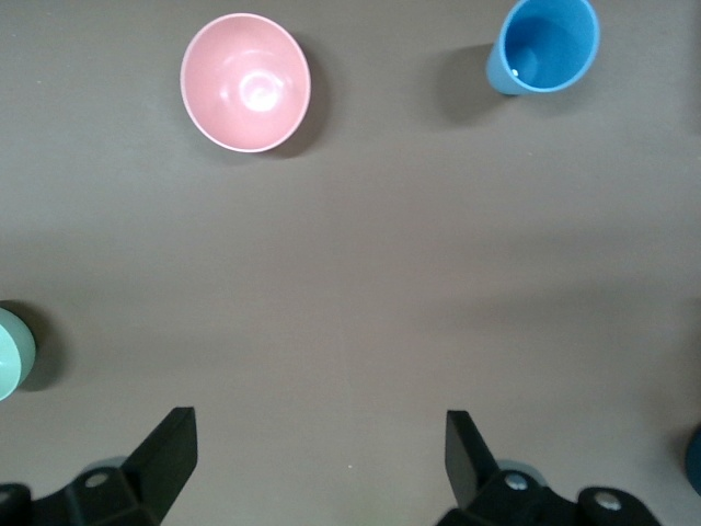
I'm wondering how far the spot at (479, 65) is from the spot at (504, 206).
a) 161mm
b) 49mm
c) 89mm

a

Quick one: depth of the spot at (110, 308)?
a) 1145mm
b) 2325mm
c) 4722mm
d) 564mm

d

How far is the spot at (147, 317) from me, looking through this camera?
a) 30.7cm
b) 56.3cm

b

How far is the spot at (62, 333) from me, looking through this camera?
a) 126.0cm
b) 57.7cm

b

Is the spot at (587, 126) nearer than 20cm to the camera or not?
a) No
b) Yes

a

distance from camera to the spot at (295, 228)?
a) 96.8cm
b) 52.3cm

b

